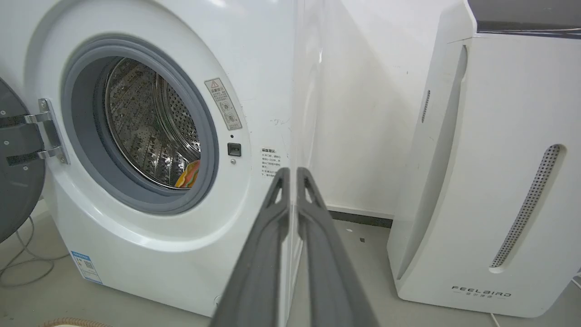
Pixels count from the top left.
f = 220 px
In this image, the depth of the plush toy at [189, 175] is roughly 62.0 centimeters.
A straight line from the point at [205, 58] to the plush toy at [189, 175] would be 38.4 centimeters long.
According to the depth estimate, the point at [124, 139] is 56.2 centimeters from the camera.
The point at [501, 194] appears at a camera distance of 43.7 centimeters.
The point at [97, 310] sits 57.9 centimeters from the camera.
